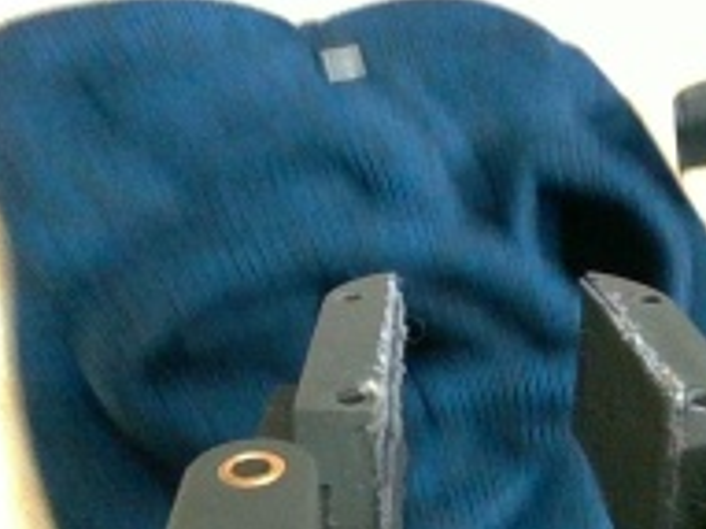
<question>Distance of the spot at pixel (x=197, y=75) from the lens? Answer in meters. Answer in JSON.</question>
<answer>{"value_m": 0.168}</answer>
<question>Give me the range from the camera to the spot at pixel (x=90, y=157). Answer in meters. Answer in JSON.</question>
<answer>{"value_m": 0.150}</answer>
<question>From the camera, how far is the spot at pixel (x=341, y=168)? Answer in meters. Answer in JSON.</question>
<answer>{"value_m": 0.169}</answer>
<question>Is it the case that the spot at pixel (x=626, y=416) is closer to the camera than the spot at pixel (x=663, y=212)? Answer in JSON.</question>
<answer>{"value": true}</answer>
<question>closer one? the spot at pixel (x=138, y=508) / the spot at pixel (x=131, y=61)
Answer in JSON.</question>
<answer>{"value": "spot at pixel (x=138, y=508)"}</answer>
